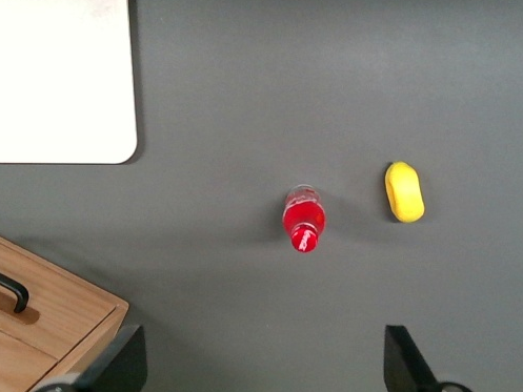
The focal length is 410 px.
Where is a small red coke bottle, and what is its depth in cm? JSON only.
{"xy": [303, 214], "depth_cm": 47.2}
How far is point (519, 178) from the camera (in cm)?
59.2
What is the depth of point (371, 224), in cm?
61.0
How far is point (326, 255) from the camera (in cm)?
62.0
